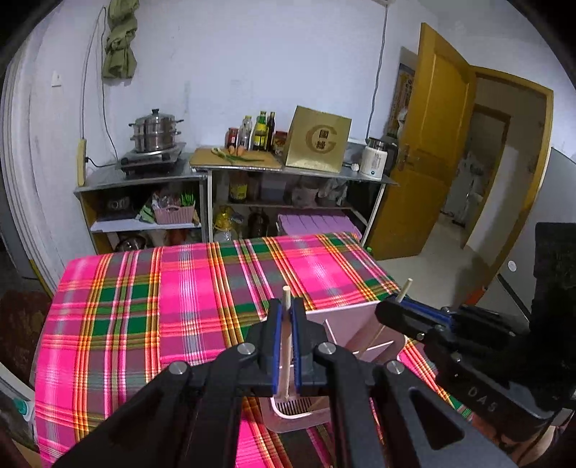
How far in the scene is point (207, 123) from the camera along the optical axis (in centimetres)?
116.7

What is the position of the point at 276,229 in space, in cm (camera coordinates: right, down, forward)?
(-5.5, -12.1, 152.9)

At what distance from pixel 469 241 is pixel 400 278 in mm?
1755

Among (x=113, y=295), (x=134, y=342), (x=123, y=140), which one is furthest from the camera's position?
(x=123, y=140)

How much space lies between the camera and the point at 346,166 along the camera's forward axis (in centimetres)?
128.7

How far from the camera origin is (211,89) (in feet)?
3.413

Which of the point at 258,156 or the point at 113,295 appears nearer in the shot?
the point at 113,295

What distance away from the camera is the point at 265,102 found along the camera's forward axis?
1.181 m

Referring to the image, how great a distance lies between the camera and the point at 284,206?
1.457 meters

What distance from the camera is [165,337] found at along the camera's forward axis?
11.53 inches

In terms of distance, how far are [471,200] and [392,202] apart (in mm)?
2996

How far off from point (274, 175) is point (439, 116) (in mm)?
1305

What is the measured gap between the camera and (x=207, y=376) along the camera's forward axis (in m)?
0.063

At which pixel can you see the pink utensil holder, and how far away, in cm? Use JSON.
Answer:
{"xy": [346, 320], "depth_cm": 23.8}

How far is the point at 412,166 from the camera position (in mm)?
1280

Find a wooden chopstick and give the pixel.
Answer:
(286, 342)

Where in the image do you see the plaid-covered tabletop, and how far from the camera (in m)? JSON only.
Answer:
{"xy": [144, 295], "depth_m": 0.345}

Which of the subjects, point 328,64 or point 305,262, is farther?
point 328,64

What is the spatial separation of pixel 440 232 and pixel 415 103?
224.9 cm

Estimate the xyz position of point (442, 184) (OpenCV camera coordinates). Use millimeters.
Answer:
(1358, -545, 1500)

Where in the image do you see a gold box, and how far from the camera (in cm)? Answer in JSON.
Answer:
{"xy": [319, 140], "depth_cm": 98.8}
